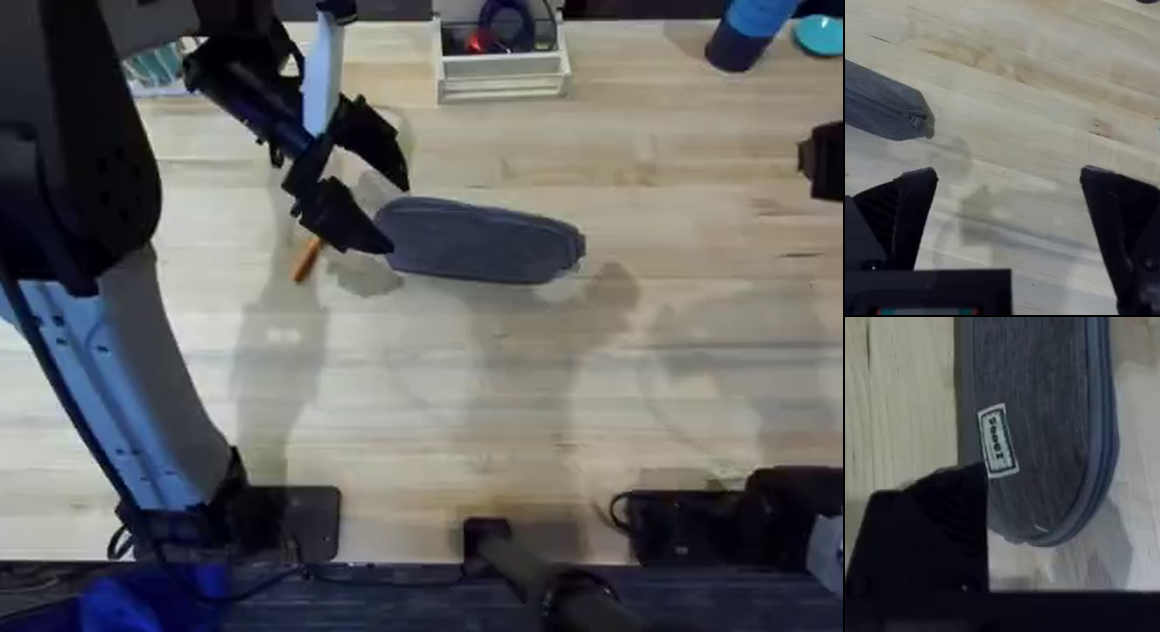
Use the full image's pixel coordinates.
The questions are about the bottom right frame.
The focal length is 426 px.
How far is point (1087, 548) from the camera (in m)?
0.273
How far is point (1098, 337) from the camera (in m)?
0.191
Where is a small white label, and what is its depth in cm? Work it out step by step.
Location: (997, 442)
Edges: (988, 407), (1004, 476)
Span in pixels = √((1004 - 988)² + (476 - 407)²) = 71 px
Physical span ≈ 3.8 cm
Distance from the camera = focal length × physical span / span in pixels = 426 × 3.8 / 71 = 22.8 cm
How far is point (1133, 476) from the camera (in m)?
0.294
